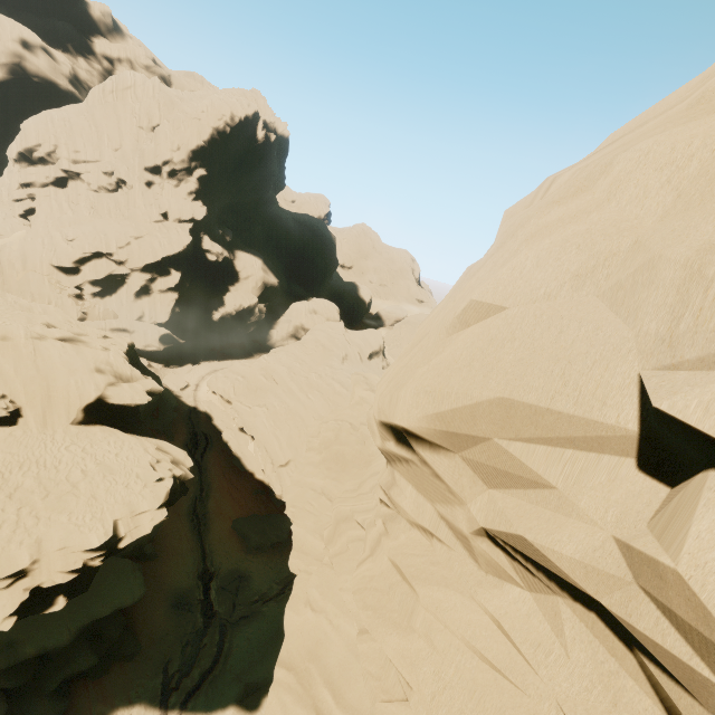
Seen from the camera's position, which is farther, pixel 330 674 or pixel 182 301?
pixel 182 301

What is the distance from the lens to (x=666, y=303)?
295 centimetres

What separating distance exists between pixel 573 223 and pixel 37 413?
87.9 ft

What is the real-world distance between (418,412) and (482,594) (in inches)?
116

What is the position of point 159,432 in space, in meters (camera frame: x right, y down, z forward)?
(-23.38, 8.89, 42.16)

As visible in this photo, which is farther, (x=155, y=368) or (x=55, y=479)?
(x=155, y=368)

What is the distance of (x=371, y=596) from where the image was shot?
7695 millimetres

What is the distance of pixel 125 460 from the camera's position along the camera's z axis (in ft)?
63.9

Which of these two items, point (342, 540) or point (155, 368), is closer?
point (342, 540)

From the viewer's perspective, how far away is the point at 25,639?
21047 mm

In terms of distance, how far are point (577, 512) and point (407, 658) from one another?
15.8 feet

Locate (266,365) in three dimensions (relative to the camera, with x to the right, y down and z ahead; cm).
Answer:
(-1275, 117, 5006)

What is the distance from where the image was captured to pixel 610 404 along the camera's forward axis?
3336mm

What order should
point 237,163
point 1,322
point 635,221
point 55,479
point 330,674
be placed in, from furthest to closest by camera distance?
point 237,163 → point 1,322 → point 55,479 → point 330,674 → point 635,221

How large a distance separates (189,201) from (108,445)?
53.6 metres

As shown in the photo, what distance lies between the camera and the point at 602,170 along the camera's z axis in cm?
424

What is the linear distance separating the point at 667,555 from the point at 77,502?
2146cm

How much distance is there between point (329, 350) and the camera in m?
53.2

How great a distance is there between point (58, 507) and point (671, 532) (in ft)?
71.3

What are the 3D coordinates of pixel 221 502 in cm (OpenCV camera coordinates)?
(-1507, 1606, 3969)

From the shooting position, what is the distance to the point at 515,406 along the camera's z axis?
13.2 feet

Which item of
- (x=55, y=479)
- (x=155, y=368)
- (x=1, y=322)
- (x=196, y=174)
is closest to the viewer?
(x=55, y=479)

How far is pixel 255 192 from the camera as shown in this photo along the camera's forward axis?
72750 millimetres
